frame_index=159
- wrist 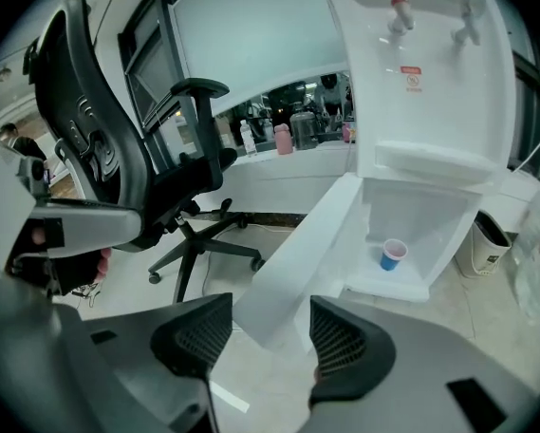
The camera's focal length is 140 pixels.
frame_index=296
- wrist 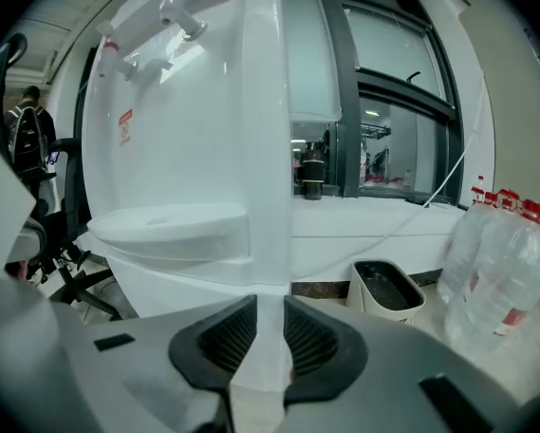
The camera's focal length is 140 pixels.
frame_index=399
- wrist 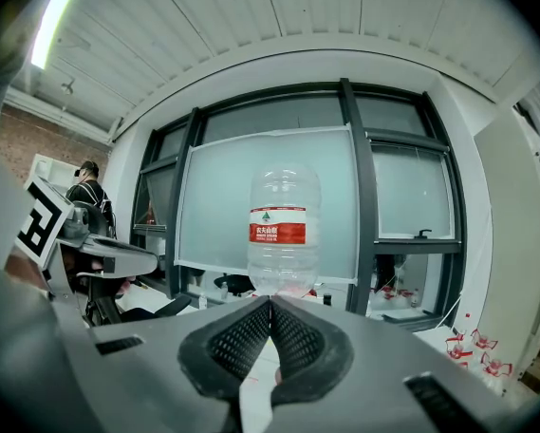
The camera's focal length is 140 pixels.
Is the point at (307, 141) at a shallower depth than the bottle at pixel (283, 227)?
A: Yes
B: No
B
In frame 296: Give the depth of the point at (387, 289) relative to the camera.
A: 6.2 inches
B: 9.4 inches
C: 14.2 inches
C
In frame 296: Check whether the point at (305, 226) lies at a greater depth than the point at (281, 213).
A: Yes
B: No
A
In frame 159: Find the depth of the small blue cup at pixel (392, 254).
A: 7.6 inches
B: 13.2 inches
B
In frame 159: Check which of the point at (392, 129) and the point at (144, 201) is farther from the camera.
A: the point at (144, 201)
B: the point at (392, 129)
A
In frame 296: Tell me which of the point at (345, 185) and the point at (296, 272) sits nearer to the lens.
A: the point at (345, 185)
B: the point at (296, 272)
B
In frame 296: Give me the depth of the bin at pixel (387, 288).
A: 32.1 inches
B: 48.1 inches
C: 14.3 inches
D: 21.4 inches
C
